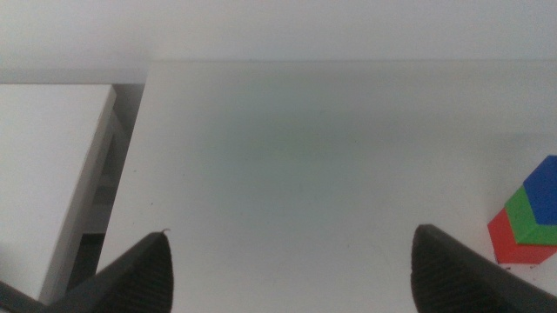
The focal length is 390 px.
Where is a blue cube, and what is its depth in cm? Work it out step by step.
Pixel: (540, 183)
Edge pixels: (540, 164), (540, 223)
Size in pixels = 223 - 164 = 59 px
True size ≈ 6.0 cm
Depth = focal length × true size / size in pixels = 390 × 6.0 / 59 = 39.7 cm
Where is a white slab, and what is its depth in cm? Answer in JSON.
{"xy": [55, 116], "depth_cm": 60.1}
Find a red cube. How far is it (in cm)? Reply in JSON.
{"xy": [515, 253], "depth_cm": 45.5}
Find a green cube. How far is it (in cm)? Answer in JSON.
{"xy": [533, 234], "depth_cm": 41.8}
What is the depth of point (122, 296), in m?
0.087
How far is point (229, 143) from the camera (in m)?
0.576
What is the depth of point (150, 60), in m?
0.668
